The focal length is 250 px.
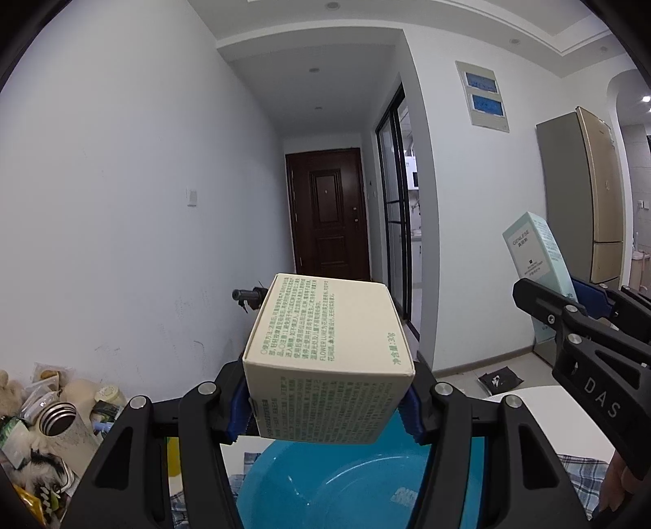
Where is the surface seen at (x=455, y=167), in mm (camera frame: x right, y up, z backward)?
(748, 615, -1194)

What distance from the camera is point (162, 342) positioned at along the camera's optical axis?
0.75 metres

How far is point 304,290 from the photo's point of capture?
0.346ft

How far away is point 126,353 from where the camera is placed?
55.3 cm

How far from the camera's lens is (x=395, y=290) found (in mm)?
2881

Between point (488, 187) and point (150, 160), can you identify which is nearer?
point (150, 160)

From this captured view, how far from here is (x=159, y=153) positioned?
0.74 meters

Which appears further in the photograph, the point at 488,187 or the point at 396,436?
the point at 488,187

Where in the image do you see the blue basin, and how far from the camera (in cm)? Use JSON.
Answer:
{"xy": [358, 484], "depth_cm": 25.0}

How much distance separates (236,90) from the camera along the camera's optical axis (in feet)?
4.88

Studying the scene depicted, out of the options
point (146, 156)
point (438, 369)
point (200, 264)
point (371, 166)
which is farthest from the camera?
point (371, 166)

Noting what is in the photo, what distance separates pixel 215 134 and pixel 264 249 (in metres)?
1.24

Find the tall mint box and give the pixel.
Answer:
(537, 261)

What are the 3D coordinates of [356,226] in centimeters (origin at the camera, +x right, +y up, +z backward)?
(50.1, 76.2, -392.8)

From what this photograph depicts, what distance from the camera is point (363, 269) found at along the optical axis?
4080 millimetres

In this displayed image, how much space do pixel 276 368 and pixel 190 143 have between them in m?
1.28

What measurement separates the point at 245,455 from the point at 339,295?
0.39 metres

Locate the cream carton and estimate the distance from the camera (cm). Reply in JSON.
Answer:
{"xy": [325, 362], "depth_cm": 7.3}

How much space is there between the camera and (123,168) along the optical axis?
553mm

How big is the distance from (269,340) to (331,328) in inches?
0.88
